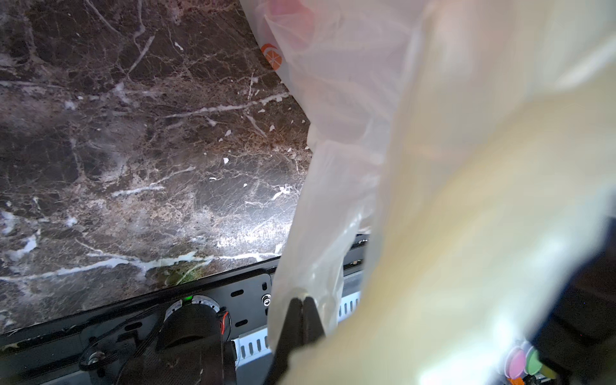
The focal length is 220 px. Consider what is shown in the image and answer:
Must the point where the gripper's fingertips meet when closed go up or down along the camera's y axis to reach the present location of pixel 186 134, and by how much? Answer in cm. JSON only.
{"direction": "up", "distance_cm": 10.4}

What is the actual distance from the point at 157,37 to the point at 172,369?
0.949 ft

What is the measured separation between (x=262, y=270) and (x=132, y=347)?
0.510 ft

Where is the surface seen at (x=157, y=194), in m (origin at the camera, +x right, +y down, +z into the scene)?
(-0.159, 0.008, 0.236)

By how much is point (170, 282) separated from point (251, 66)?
0.256 meters

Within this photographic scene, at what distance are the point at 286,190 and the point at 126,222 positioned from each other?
18.0 cm

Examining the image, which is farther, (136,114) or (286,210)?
(286,210)

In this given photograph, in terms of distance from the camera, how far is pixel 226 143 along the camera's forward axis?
25.8cm

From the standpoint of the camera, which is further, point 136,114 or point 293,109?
point 293,109

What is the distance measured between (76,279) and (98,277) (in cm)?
1.7

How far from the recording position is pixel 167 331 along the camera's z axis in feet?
0.781

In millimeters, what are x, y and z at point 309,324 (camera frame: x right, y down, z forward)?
(2, 46, 76)

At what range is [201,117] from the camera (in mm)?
245

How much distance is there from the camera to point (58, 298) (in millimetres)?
213

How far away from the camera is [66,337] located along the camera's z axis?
21.5 cm

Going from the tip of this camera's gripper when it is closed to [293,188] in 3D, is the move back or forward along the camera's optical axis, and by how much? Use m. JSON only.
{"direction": "forward", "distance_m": 0.200}

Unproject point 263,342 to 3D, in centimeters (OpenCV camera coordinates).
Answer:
(-5.3, 19.9, 29.4)

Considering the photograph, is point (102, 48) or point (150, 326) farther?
point (150, 326)

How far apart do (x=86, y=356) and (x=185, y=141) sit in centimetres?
23.0

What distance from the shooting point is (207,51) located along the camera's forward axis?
0.241 meters

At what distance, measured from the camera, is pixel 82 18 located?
20.0 cm

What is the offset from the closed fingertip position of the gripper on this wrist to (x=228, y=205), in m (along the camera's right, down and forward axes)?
(-0.091, -0.029, 0.170)

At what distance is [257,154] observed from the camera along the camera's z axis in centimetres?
27.3

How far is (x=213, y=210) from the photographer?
259mm

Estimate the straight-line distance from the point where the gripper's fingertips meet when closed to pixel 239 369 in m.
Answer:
0.276
